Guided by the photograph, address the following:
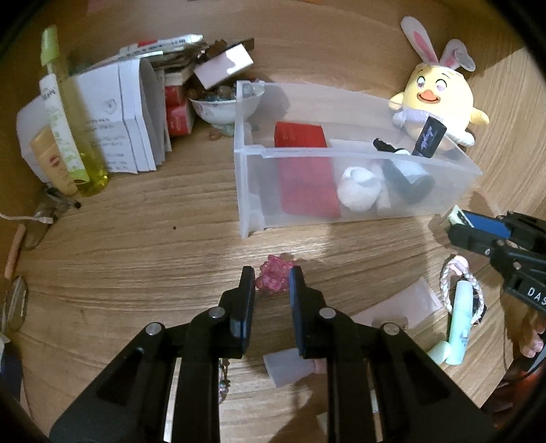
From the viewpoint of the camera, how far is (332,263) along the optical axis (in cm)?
15.3

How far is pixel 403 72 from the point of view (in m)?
0.293

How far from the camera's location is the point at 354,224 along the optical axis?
17.9 centimetres

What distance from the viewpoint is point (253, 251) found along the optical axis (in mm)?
157

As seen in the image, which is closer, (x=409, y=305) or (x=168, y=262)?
(x=409, y=305)

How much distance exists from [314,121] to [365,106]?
77 mm

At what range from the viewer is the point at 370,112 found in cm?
24.6

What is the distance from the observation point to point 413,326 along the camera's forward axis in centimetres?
11.2

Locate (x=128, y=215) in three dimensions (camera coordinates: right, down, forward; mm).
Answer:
(-142, -5, 170)

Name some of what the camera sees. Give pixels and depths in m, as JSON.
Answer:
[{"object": "pink bead charm", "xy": [274, 278], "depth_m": 0.136}]

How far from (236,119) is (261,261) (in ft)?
0.333

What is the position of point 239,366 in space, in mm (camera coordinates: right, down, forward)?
(-20, 88, 102)

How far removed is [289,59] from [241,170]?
0.292 meters

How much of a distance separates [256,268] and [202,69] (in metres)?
0.245

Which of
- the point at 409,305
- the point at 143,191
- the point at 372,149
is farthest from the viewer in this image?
the point at 372,149

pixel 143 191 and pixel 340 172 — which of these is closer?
pixel 340 172

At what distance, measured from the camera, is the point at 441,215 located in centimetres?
19.5

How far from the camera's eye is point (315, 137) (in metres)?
0.219
